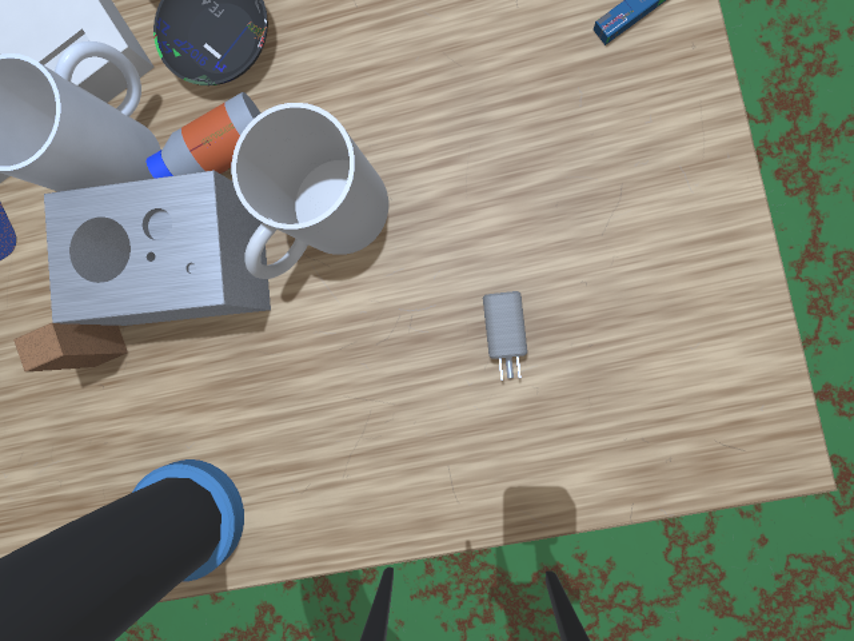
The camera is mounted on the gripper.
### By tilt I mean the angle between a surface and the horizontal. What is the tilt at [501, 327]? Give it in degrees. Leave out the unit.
0

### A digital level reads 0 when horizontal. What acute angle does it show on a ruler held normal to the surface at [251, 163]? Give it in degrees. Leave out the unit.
0

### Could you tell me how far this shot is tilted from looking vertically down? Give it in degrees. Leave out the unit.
7

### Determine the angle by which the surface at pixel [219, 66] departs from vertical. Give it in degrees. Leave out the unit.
88

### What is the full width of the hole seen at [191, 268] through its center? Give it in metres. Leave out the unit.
0.007

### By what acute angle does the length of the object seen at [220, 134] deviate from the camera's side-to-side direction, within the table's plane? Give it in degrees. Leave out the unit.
27

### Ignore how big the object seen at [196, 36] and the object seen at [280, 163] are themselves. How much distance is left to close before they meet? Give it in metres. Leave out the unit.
0.084

